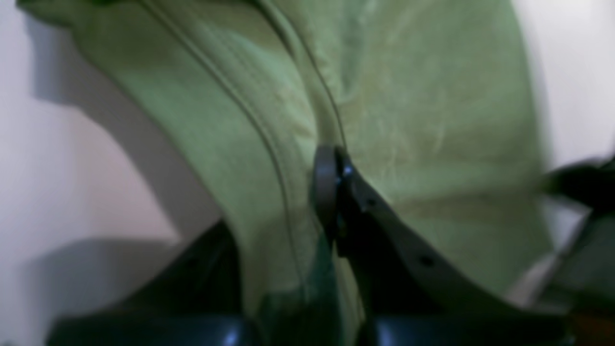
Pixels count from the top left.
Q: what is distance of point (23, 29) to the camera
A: Approximately 8.2 centimeters.
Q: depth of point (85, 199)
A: Approximately 9.2 centimeters.
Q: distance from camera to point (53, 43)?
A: Approximately 8.4 centimeters.
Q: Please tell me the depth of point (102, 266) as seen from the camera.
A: Approximately 9.6 centimeters.
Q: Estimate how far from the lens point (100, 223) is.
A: Approximately 9.4 centimeters.
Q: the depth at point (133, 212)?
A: Approximately 9.9 centimeters.
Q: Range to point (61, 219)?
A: Approximately 8.9 centimeters.
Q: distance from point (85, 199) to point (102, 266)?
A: Approximately 2.6 centimeters.
